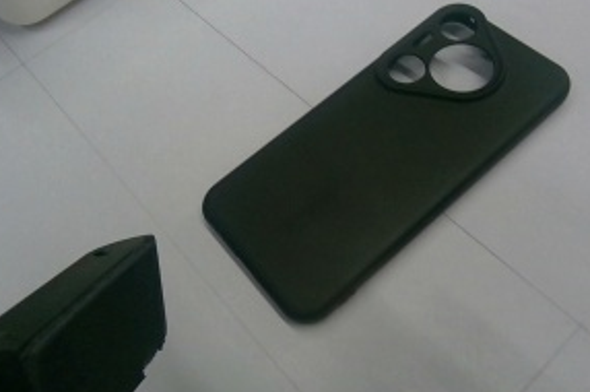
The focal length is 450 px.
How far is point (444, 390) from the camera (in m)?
0.16
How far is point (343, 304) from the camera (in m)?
0.18
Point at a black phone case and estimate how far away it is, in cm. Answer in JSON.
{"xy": [335, 192], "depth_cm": 19.1}
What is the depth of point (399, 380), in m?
0.17
